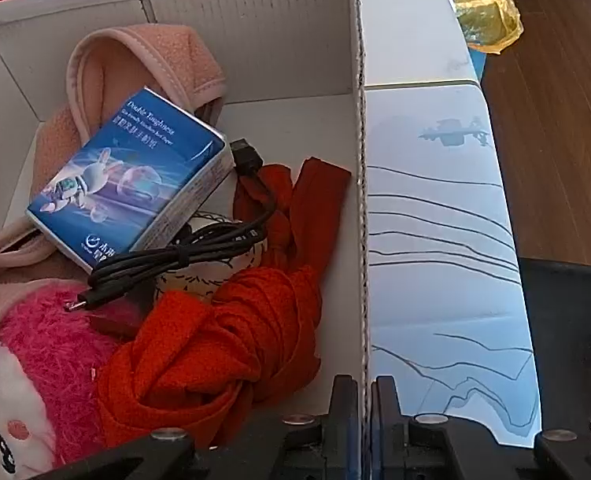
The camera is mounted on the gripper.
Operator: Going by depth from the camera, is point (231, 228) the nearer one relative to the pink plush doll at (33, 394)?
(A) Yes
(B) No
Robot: (B)
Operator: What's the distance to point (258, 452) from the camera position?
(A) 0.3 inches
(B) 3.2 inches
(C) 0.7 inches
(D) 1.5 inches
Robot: (B)
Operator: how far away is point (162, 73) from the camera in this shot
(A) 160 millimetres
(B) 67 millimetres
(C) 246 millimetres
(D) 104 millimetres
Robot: (C)
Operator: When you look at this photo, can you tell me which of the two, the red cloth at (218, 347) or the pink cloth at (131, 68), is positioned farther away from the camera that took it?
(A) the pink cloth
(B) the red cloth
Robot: (A)
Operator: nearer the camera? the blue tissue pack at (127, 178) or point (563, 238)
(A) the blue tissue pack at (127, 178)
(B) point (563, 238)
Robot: (A)
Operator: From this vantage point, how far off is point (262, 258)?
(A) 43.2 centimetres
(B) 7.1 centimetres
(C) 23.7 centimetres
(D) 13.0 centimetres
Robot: (C)
